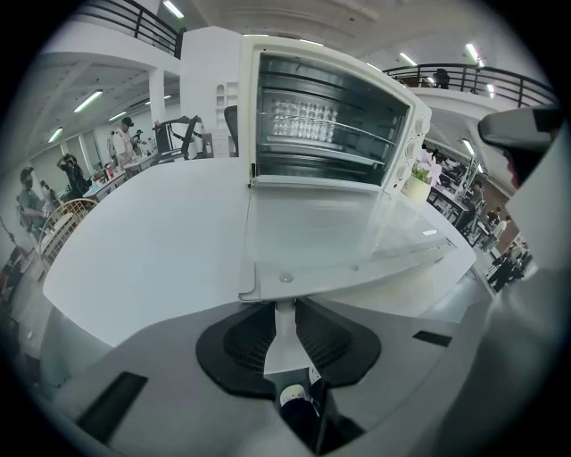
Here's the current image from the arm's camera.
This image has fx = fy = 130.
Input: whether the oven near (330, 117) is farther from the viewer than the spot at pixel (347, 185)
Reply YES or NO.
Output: YES.
